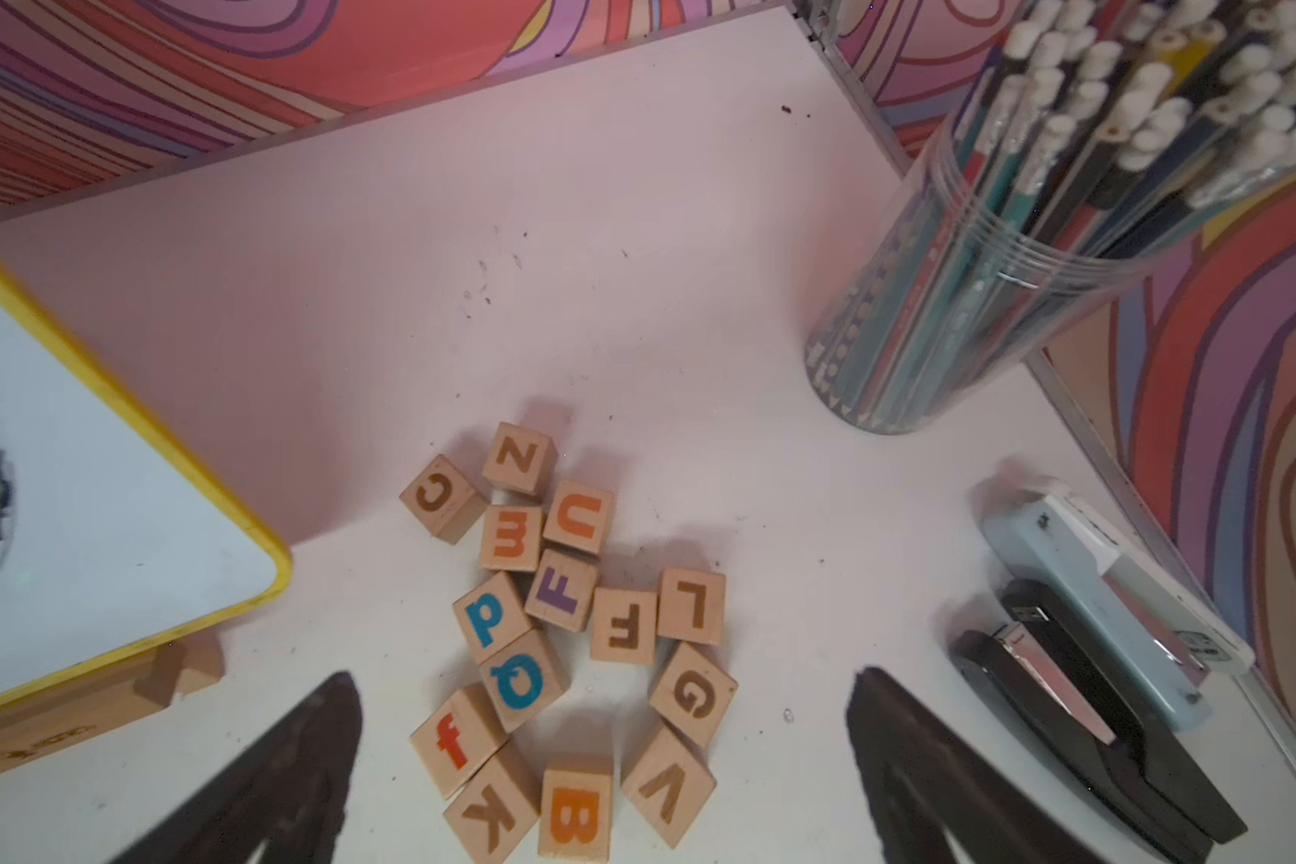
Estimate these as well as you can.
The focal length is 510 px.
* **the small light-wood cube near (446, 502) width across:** 3.6 cm
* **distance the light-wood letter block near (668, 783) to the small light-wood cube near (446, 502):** 15.8 cm
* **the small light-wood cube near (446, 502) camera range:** 26.5 cm
